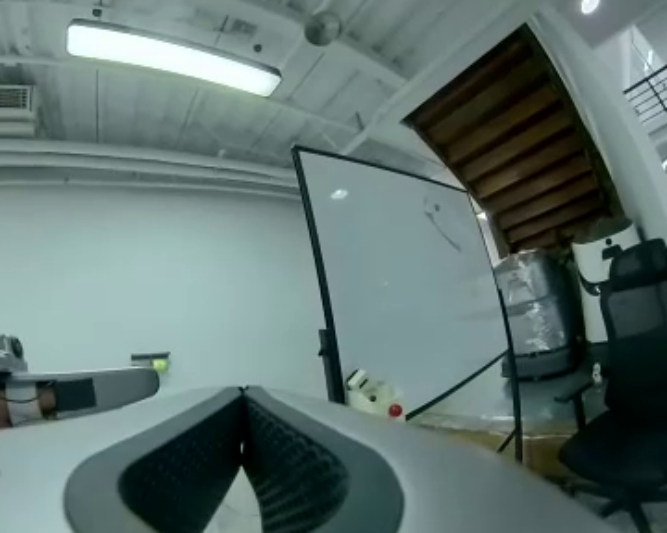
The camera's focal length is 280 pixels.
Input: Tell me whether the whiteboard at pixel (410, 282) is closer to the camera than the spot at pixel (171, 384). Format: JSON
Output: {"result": true}
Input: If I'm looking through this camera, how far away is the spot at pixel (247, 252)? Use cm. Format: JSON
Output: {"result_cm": 251}
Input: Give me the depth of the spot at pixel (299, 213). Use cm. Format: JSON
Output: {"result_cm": 305}
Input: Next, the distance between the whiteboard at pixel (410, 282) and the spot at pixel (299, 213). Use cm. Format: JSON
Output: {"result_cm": 225}
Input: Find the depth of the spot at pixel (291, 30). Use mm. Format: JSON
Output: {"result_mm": 1224}
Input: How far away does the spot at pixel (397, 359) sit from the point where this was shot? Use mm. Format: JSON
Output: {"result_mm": 846}
